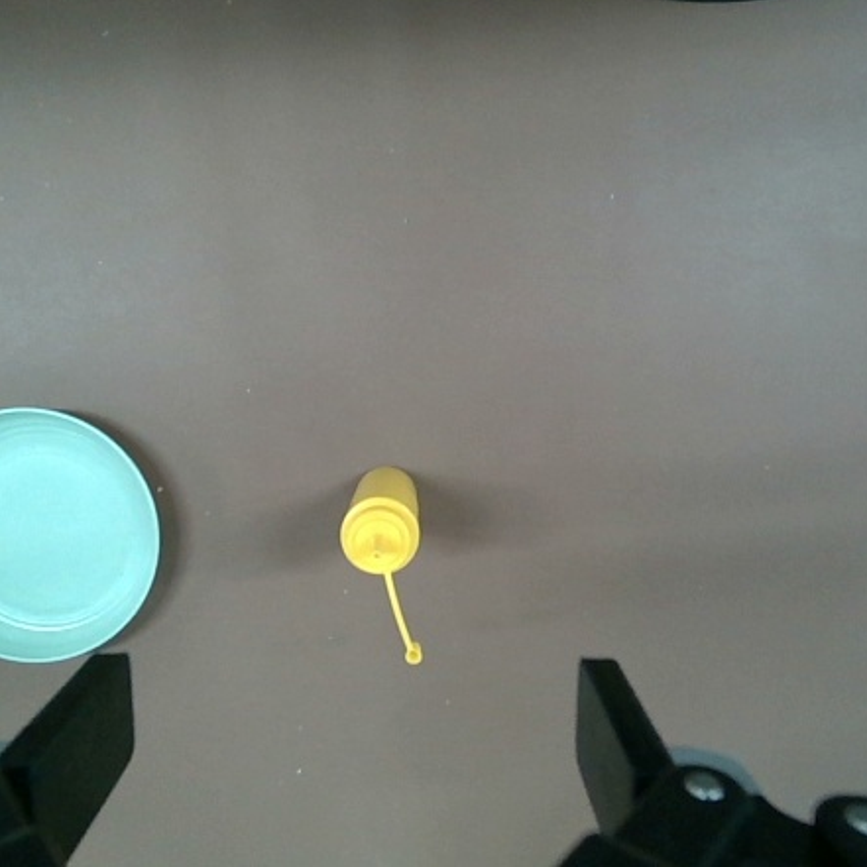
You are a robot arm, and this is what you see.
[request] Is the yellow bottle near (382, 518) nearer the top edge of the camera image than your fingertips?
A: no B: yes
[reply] B: yes
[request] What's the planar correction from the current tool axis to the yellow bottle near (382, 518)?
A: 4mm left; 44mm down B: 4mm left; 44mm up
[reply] A: 4mm left; 44mm down
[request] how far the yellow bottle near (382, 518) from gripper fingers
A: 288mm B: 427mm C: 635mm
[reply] A: 288mm
